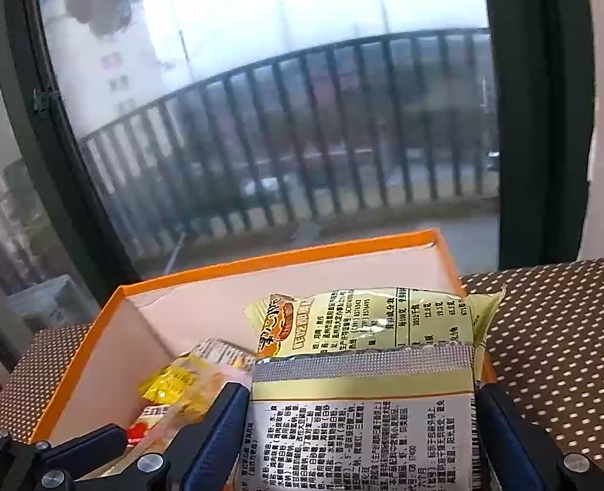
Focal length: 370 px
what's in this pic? A gripper holding a snack-style packet by an open orange-edged box of packets, with a window behind.
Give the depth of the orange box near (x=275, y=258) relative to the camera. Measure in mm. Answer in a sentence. I'd estimate 285mm.
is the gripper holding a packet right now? Yes, there's a packet between the gripper's fingers.
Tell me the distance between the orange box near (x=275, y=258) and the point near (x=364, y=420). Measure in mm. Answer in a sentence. That's roughly 202mm.
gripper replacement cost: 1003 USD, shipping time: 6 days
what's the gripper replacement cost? 1003 USD
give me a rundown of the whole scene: A gripper with dark fingers is holding a printed food packet in front of an open box with orange edges, which has more packets inside. The box is on a brown surface with light dots. Behind it there's a window looking out on a curved railing and a blurry outdoor area.
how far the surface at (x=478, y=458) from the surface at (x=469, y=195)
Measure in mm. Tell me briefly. Looks like 528mm.
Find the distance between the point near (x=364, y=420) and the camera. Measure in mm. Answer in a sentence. It's about 91mm away.
